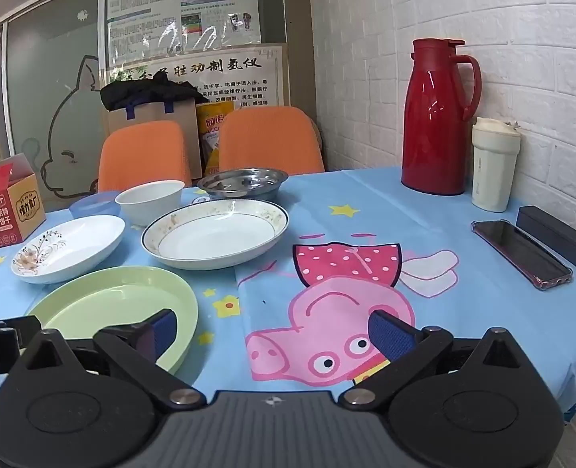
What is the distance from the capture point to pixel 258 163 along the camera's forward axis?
1012 mm

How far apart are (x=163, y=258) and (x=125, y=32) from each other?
1.457 metres

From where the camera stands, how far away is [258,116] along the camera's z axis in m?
1.001

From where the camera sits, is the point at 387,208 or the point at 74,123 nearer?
the point at 387,208

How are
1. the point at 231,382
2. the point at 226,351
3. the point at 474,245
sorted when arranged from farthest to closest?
the point at 474,245
the point at 226,351
the point at 231,382

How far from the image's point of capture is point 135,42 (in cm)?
109.7

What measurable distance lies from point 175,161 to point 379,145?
0.661 metres

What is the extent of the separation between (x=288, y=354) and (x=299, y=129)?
959 mm

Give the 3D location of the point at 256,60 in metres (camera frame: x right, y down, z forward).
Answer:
(-0.146, -0.842, 1.263)

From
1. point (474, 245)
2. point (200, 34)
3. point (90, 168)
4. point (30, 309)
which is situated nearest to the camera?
point (30, 309)

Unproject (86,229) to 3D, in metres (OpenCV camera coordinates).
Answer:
(-0.305, -0.008, 0.378)

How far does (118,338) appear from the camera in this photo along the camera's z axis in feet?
0.246

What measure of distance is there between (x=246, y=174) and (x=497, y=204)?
43.0cm

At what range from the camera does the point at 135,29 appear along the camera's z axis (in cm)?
106.5

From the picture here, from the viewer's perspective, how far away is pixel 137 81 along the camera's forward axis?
1100mm

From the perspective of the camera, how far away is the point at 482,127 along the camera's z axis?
1.225 ft

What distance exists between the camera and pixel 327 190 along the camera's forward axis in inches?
20.40

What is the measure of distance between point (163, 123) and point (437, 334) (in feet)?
3.413

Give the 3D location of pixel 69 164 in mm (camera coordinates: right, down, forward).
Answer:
(-1203, -391, 1290)

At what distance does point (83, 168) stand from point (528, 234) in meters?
1.801

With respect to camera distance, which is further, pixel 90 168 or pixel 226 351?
pixel 90 168

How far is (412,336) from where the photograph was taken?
0.093 metres

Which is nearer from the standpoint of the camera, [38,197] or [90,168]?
[38,197]
